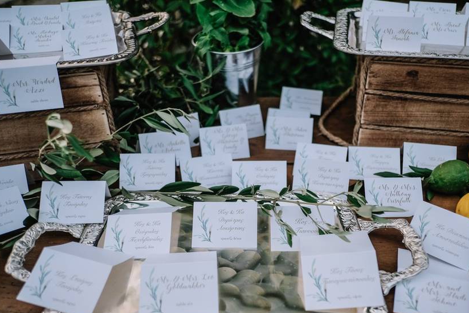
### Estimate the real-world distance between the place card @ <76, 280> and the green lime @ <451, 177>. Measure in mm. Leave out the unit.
525

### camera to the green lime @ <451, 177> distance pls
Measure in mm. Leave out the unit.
686

